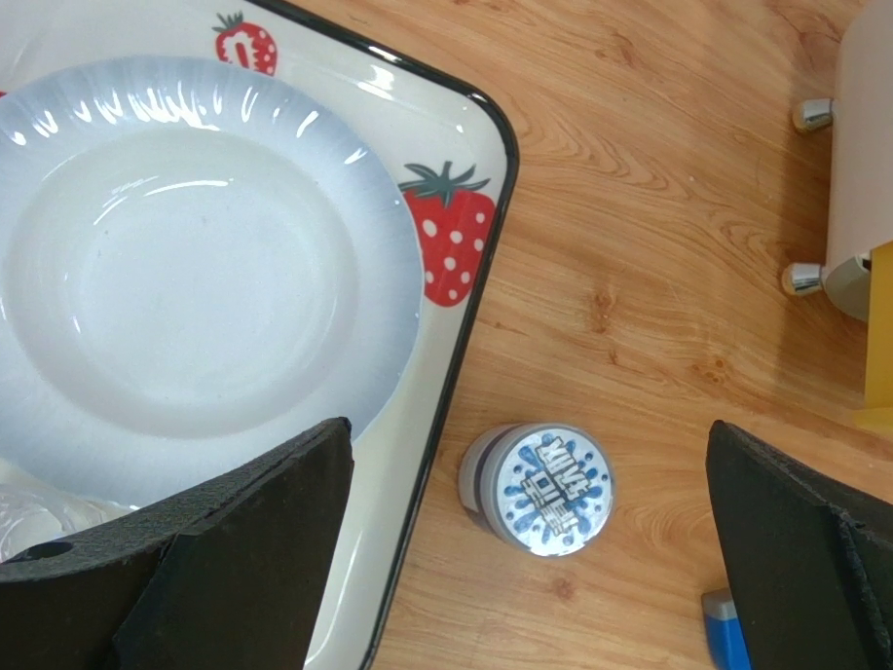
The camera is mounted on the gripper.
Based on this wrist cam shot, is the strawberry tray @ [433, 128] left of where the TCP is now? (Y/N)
Y.
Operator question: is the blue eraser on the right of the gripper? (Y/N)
Y.
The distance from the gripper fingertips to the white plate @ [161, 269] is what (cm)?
24.7
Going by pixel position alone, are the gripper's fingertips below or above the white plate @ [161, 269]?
Below.
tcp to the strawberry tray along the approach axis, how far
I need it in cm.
25.9
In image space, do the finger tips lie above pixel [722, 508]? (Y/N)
Y.
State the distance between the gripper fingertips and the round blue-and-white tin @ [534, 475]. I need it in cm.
15.5
